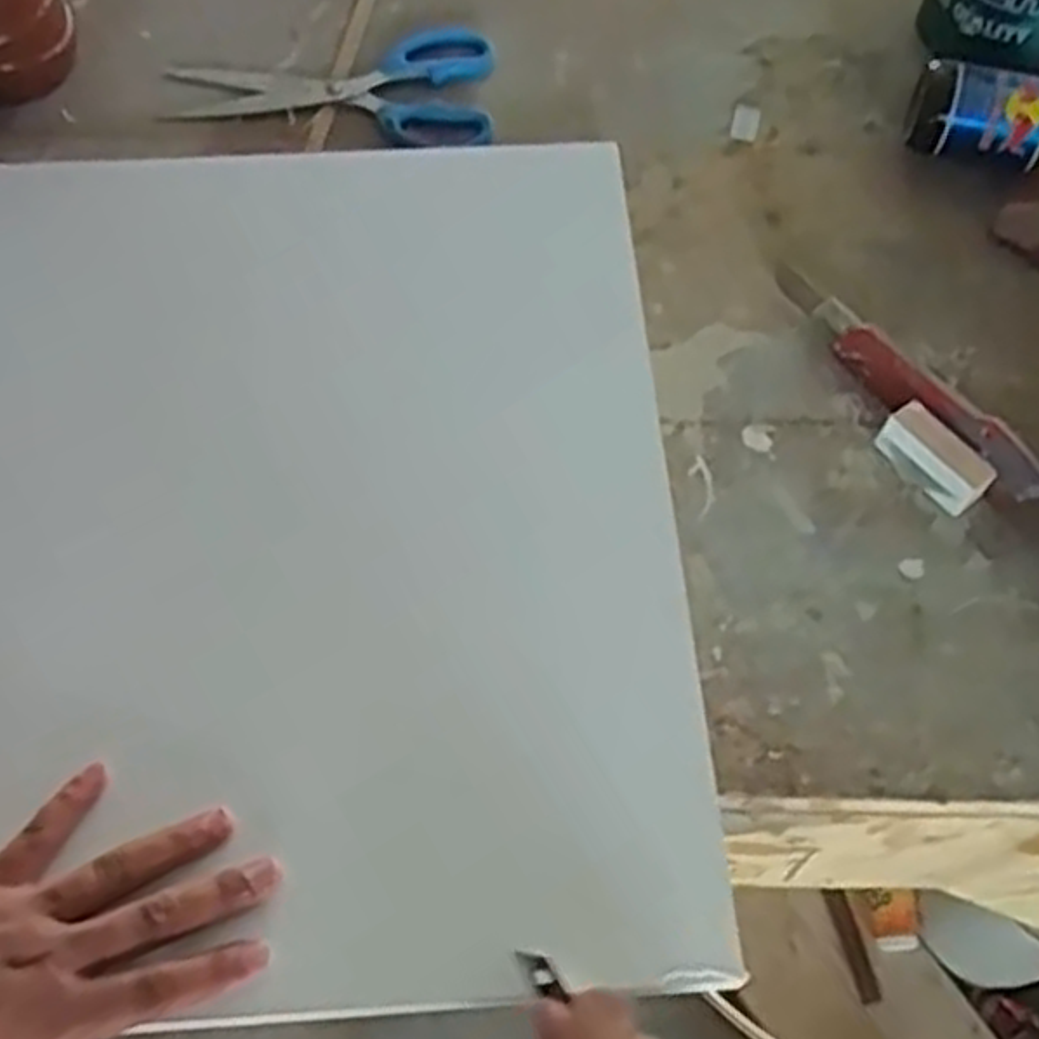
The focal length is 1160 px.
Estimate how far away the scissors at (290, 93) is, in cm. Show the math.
Edges: (165, 72), (492, 72)
True size across the line of sight: about 20.2 cm
Apparent size = 492 - 165 = 327 px
Distance = focal length * true size / apparent size = 1160 * 20.2 / 327 = 71.7 cm
